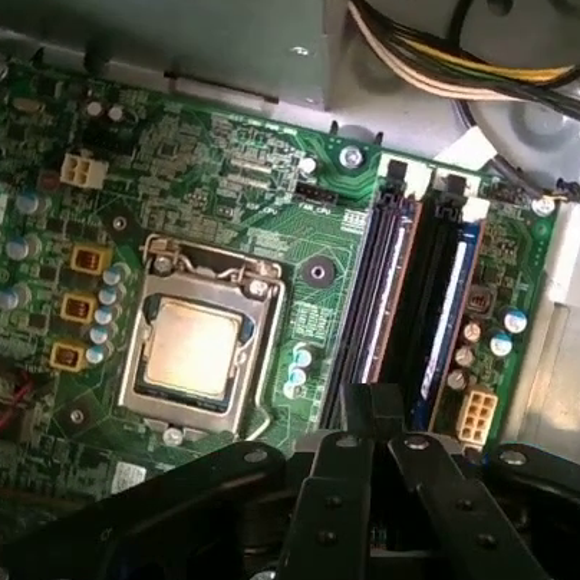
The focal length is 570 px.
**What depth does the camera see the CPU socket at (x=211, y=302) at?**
20.5 cm.

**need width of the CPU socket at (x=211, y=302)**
5.1 cm.

